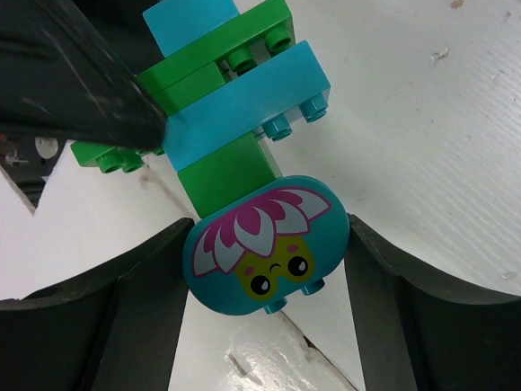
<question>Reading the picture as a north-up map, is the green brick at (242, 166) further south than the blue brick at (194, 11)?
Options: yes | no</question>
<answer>yes</answer>
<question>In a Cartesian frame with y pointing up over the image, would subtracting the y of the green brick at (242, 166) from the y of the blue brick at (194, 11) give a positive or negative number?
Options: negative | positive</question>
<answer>positive</answer>
